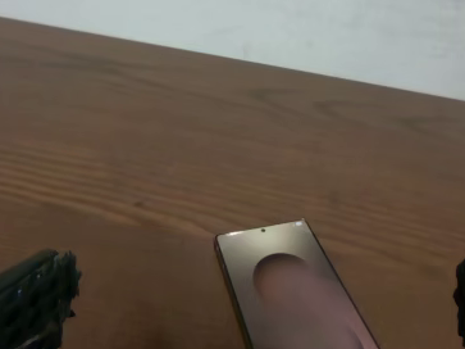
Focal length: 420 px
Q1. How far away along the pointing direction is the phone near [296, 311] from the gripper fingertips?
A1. Around 12.2 cm

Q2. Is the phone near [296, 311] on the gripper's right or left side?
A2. Right

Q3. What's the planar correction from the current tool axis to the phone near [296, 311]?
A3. Right 2.0 cm, then down 15.8 cm

